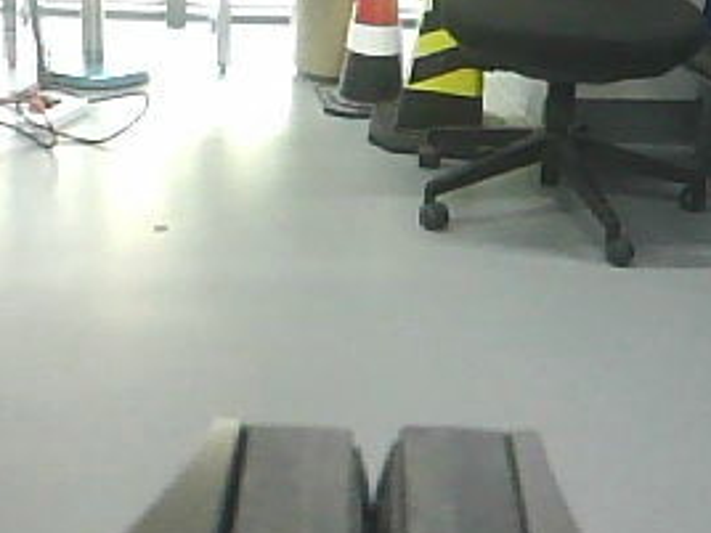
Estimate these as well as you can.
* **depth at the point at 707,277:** 252 cm
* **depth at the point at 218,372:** 206 cm
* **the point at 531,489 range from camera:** 11 cm
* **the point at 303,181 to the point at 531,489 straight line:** 278 cm
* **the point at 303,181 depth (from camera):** 288 cm
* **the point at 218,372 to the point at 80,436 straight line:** 27 cm
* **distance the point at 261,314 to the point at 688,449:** 76 cm
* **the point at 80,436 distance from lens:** 187 cm
